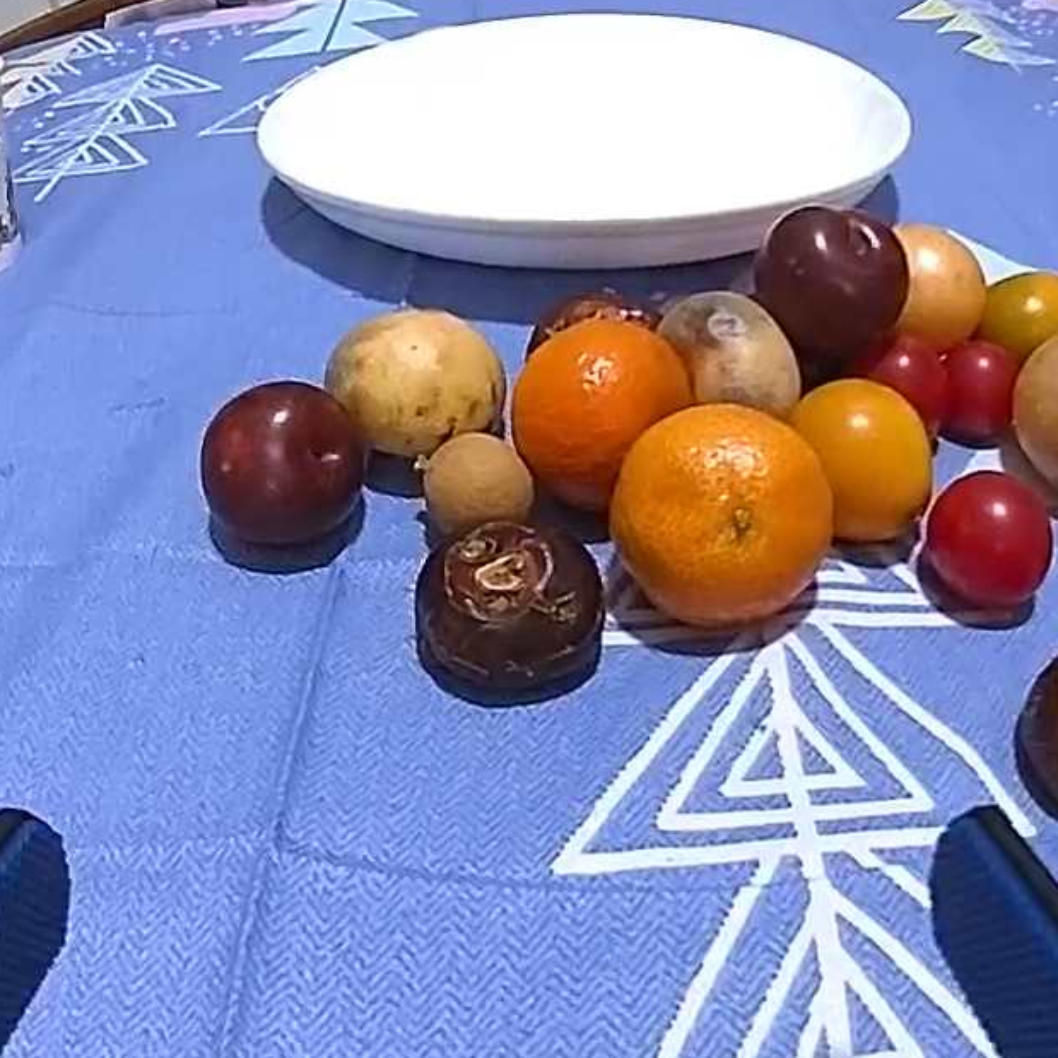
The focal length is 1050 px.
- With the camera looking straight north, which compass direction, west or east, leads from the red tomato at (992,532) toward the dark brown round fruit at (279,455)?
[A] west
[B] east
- A
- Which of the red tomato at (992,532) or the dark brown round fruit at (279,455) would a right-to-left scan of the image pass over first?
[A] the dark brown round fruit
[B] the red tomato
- B
